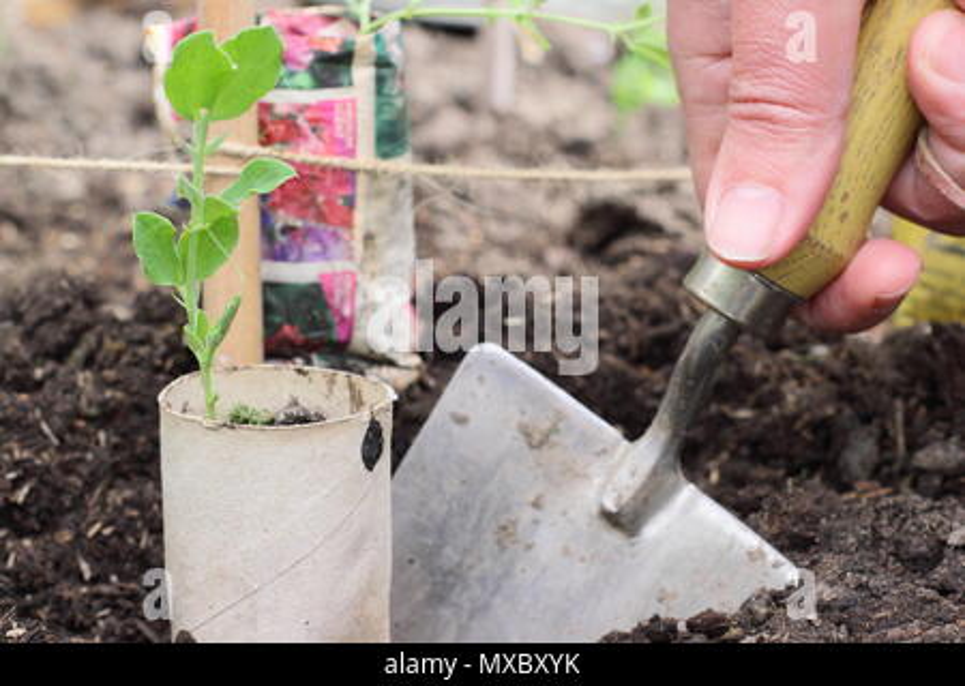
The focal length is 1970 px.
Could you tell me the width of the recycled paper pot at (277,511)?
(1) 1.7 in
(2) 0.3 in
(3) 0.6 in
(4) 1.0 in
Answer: (1)
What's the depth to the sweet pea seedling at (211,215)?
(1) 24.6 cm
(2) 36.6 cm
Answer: (2)
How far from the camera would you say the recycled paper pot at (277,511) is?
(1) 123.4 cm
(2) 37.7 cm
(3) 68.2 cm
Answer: (2)
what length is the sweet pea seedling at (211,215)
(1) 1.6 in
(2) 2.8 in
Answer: (2)
